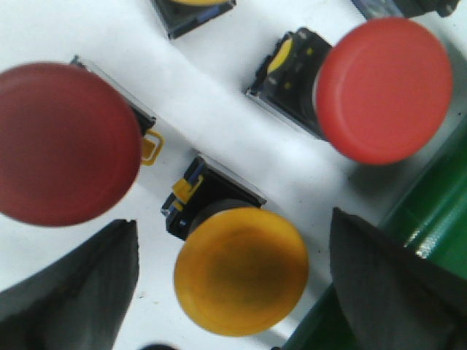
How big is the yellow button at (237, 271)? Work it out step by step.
Physical span: about 3.7 cm
Opposite edges: (174, 271), (307, 271)
Span in pixels = 307 - 174 = 133 px
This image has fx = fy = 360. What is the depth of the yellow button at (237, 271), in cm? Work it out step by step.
Depth = focal length * physical span / span in pixels = 360 * 3.7 / 133 = 10.0 cm
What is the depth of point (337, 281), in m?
0.116
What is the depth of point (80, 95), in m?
0.079
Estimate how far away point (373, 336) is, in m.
0.089
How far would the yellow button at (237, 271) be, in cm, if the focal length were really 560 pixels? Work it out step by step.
Depth = focal length * physical span / span in pixels = 560 * 3.7 / 133 = 15.6 cm
